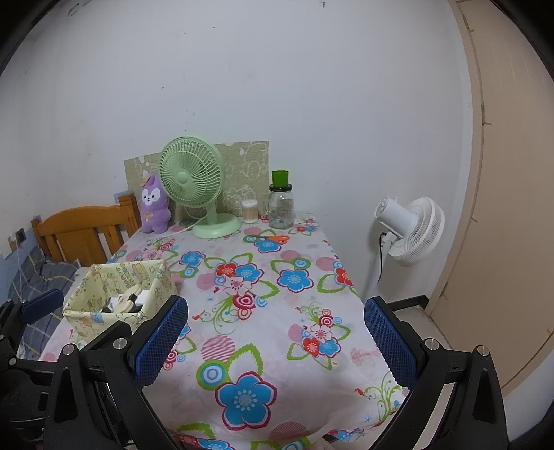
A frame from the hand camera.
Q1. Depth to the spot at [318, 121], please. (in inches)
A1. 26.5 in

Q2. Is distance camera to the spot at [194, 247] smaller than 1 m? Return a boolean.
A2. true

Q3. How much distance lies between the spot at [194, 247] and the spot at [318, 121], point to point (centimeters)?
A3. 59.9 cm

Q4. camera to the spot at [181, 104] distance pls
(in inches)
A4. 23.7 in

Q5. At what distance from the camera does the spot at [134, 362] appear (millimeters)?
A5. 57 mm

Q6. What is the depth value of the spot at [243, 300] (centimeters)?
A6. 41.3 cm

